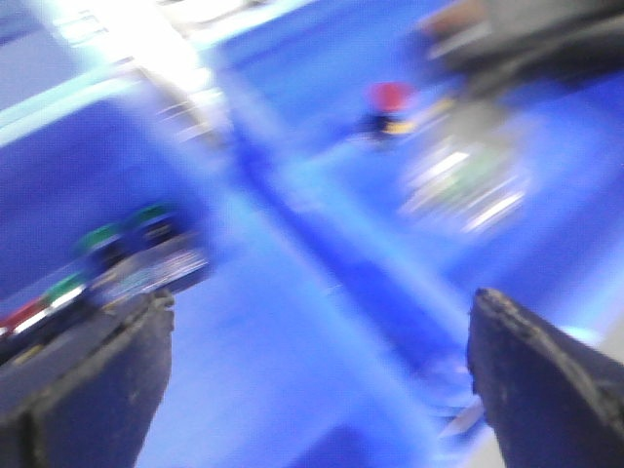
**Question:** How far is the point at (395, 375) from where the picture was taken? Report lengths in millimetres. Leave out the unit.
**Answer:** 254

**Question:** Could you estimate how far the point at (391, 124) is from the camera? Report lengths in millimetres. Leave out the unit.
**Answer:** 530

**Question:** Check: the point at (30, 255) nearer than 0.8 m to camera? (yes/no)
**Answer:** yes

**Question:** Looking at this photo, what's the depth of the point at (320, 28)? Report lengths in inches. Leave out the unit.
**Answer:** 16.9

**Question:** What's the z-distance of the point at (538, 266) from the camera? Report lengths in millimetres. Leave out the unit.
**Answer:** 464

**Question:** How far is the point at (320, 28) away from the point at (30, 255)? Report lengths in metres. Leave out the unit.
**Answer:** 0.313

